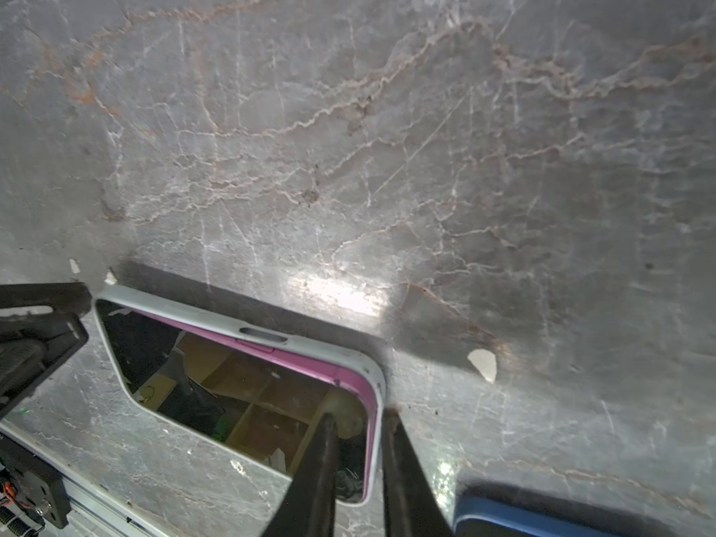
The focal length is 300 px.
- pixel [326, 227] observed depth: 11.1 centimetres
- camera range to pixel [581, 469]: 10.8 centimetres
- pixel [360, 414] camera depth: 11.8 centimetres
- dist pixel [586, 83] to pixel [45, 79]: 21.3 centimetres
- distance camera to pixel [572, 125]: 7.7 centimetres
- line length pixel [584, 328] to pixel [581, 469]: 5.2 centimetres
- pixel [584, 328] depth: 9.2 centimetres
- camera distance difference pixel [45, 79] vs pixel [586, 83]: 6.2 centimetres
